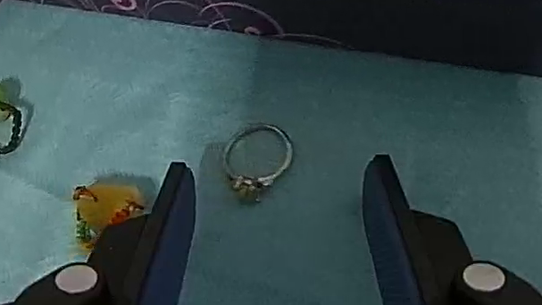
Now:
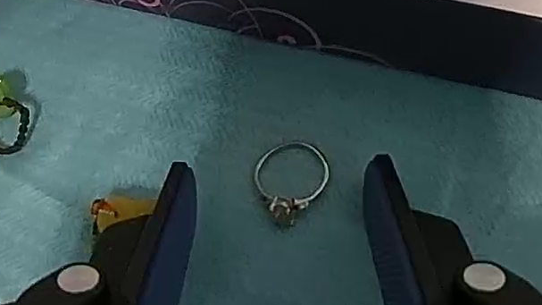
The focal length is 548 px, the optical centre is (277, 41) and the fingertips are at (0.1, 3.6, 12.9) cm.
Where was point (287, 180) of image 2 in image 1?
[253, 161]
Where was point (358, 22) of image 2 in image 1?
[319, 9]
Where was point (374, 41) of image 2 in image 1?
[334, 26]
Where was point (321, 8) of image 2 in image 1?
out of view
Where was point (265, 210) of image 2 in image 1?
[232, 189]
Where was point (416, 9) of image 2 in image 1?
out of view
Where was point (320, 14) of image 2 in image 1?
[282, 5]
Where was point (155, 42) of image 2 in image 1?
[134, 43]
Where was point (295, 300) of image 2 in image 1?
[278, 286]
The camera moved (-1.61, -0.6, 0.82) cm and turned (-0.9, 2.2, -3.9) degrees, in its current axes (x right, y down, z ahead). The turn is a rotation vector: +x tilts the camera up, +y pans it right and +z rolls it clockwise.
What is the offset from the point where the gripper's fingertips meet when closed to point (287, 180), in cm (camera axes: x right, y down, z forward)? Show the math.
In image 1: (253, 161)
Lens distortion: small
Corrected for the turn = (253, 161) rotated by (0.9, -2.2, 3.9) degrees = (224, 150)
Disparity in x = 224 - 287 = -63 px
Pixels from centre = 224 - 277 = -53 px
Depth = (focal length · move right - pixels from centre · move ahead) / disparity = (548 · (-1.61) - (-53) · 0.82) / (-63) = (-882.28 - (-43.46)) / (-63) = -838.82 / (-63) = 13.3 cm
Right of the camera = (x - centre x) · depth / focal length = (287 - 277) · 13.3 / 548 = 0.2 cm
Down from the camera = (y - centre y) · depth / focal length = (180 - 41) · 13.3 / 548 = 3.4 cm
Offset = (right, down, depth) - fingertips = (0.2, 3.4, 13.3) - (0.1, 3.6, 12.9) = (0.1, -0.2, 0.4) cm
Between the fingers? yes
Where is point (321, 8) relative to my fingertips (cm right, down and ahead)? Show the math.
In image 1: out of view, so can't triangulate
Depth by eye ≈ 13.7 cm
Right of the camera = (x - centre x) · depth / focal length = (321 - 277) · 13.7 / 548 = 1.1 cm
Down from the camera = (y - centre y) · depth / focal length = (8 - 41) · 13.7 / 548 = -0.8 cm
Offset = (right, down, depth) - fingertips = (1.1, -0.8, 13.7) - (0.1, 3.6, 12.9) = (1.0, -4.4, 0.8) cm
Between the fingers? no
